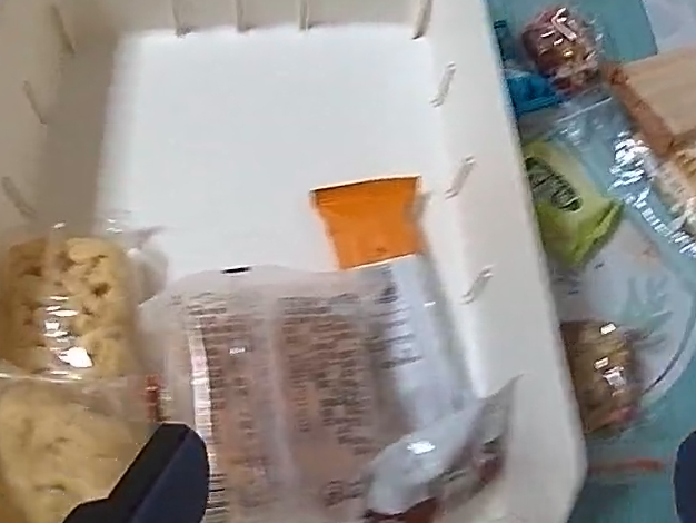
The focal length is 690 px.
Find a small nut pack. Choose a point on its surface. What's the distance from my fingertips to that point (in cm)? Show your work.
Where the fingertips would meet: pixel (433, 433), depth: about 13.1 cm
Small nut pack: pixel (600, 374), depth: about 30.3 cm
Ahead = object depth - fingertip depth = 30.3 - 13.1 = 17.2 cm
Right of the fingertips: about 7.6 cm
Down from the fingertips: about 2.0 cm
Distance = sqrt(ahead^2 + right^2 + down^2) = sqrt(17.2^2 + 7.6^2 + 2.0^2) = 18.9 cm
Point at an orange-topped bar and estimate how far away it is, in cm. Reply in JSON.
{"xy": [371, 224], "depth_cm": 32.6}
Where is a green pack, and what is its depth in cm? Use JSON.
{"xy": [567, 194], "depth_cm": 35.8}
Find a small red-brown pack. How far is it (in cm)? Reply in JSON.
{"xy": [438, 480], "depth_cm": 24.5}
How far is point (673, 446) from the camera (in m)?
0.325
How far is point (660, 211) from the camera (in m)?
0.362
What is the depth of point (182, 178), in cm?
34.1
